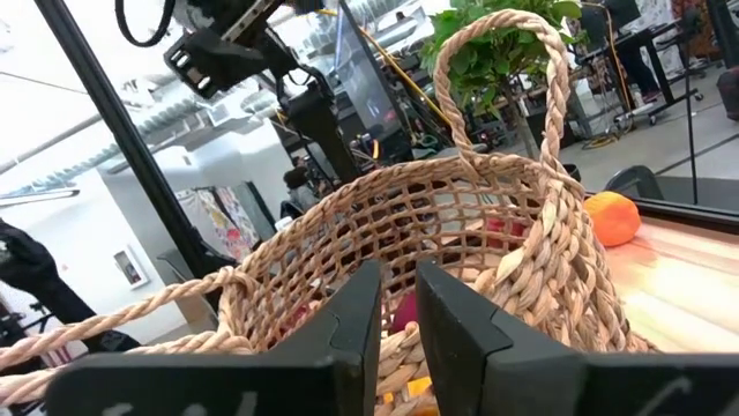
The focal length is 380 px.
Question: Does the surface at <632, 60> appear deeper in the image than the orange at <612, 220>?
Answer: Yep.

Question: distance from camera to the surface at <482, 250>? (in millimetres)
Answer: 386 mm.

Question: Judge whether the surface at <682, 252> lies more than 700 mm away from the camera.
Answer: Nope.

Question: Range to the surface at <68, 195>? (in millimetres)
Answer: 4756 mm.

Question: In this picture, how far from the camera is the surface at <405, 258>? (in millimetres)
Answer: 429 mm.

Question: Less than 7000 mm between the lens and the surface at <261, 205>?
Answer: Yep.

